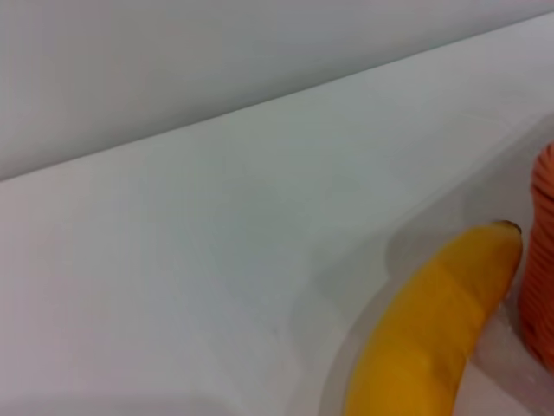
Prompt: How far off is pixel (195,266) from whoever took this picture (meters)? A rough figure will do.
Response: 0.26 m

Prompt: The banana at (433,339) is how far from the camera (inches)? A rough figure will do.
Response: 8 in

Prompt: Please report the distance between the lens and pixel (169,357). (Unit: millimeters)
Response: 228 mm

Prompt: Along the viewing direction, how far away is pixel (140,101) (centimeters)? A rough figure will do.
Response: 32 cm

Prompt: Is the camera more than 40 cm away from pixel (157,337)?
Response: nope

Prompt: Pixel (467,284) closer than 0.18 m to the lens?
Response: nope

